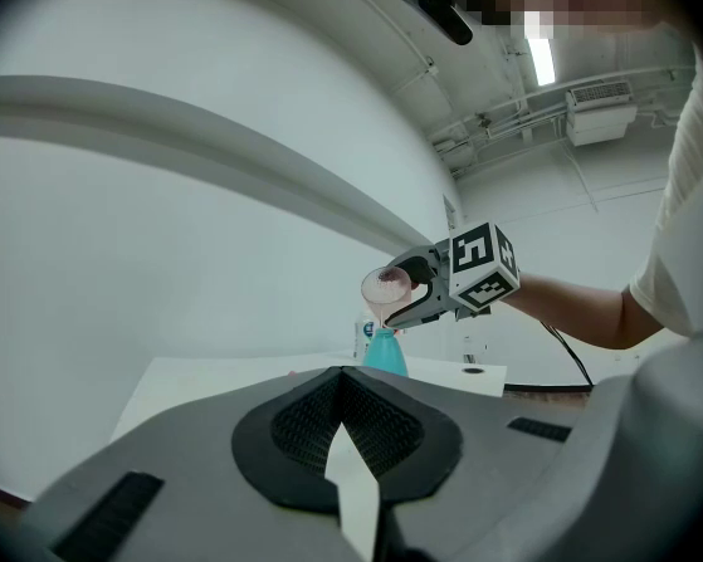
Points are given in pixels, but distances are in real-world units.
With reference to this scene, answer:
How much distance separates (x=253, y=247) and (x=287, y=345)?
0.39 m

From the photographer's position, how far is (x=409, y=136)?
1510 millimetres

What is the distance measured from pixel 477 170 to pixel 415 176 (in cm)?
196.7

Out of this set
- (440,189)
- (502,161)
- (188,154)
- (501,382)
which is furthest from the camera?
(502,161)

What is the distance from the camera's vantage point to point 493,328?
2090 mm

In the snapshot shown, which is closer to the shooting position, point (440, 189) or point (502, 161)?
point (440, 189)

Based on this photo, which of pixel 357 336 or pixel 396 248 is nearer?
pixel 357 336

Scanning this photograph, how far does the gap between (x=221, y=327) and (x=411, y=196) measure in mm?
1356

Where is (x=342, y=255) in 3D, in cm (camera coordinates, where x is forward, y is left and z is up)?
(94.1, 4.3, 12.6)

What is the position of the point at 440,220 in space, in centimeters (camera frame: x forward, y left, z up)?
(166.5, -84.5, 56.2)

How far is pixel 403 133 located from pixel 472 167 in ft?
5.71

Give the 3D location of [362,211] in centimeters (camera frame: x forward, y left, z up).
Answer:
(102.6, -6.6, 38.8)

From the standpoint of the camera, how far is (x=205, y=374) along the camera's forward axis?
33.6 centimetres

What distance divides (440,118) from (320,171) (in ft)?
7.13

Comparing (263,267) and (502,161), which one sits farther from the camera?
(502,161)

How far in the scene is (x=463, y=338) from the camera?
86.33 inches

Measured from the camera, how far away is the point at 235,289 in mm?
577

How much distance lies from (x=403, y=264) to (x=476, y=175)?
324.9 centimetres

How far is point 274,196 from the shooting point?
2.325ft

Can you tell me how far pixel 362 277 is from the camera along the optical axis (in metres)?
1.03

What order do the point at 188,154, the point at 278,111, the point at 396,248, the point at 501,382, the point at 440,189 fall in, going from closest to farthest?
the point at 501,382
the point at 188,154
the point at 278,111
the point at 396,248
the point at 440,189

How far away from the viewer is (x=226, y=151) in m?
0.56

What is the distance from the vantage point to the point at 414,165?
4.708 ft
